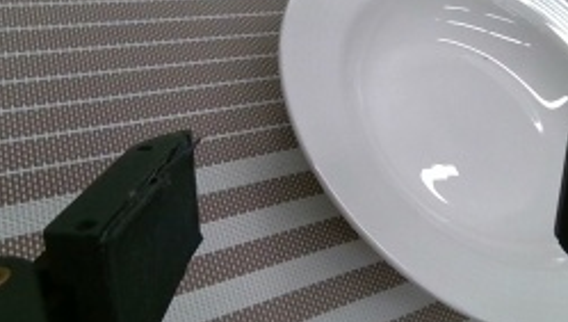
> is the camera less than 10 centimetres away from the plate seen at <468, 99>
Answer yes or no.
no
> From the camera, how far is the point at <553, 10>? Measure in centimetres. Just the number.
26.2
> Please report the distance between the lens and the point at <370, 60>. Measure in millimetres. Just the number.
233
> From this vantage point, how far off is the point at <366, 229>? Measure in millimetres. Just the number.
166
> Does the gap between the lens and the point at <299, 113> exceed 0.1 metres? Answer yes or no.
yes
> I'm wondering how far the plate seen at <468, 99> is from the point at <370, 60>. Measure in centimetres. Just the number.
6.2
